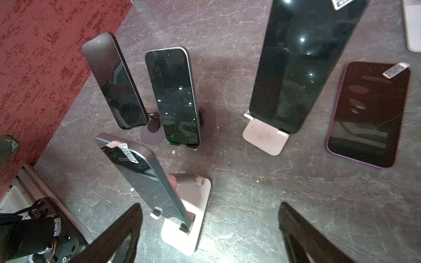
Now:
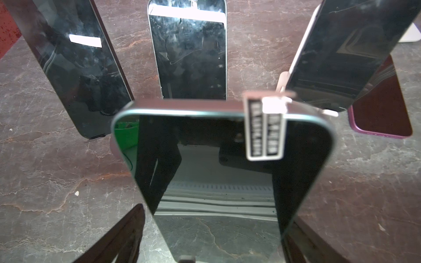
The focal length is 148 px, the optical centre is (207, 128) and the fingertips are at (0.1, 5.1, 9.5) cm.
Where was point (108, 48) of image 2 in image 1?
[129, 78]
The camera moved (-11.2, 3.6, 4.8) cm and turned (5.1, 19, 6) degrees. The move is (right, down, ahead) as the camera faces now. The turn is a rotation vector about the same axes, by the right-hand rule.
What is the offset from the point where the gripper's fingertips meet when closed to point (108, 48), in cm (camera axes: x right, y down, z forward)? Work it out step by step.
Match in image 1: (129, 78)
Lens distortion: small
Without the rotation = (129, 78) rotated by (-5.1, -19, -6) degrees = (47, 94)
Parallax in x = 47 - 108 = -61 px
Pixels from centre = 47 - 207 = -160 px
Depth = (focal length * move right - pixels from centre * move ahead) / parallax = (148 * (-11.2) - (-160) * 4.8) / (-61) = (-1657.6 - (-768)) / (-61) = -889.6 / (-61) = 14.6 cm
Right of the camera: about -9.8 cm
Down from the camera: about -7.4 cm
Offset = (right, down, depth) - fingertips = (-9.8, -7.4, 14.6) - (0.1, 5.1, 9.5) = (-9.9, -12.5, 5.1) cm
Would the fingertips close on that exact spot? no
